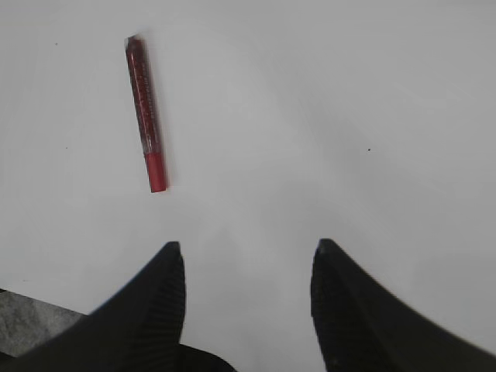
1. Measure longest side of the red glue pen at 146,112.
129 mm
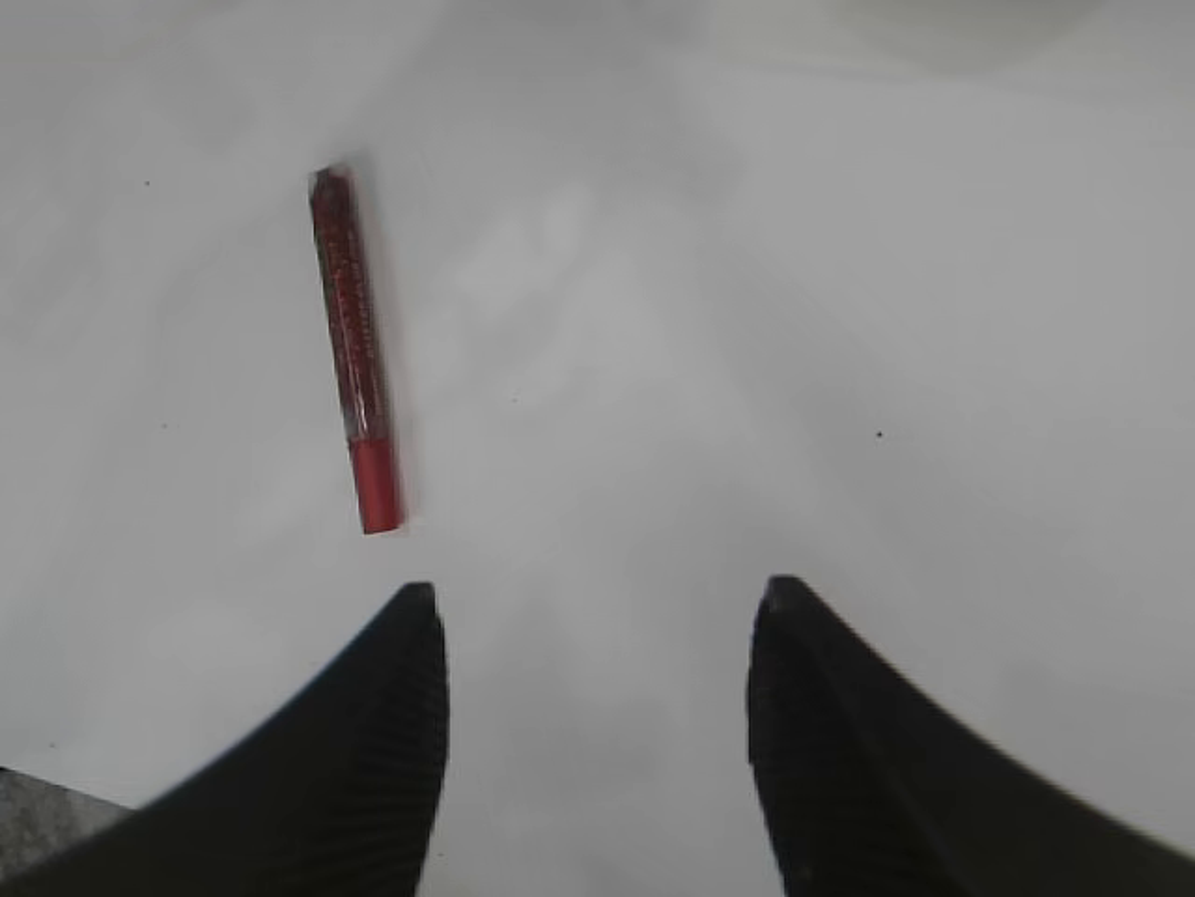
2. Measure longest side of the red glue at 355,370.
130 mm
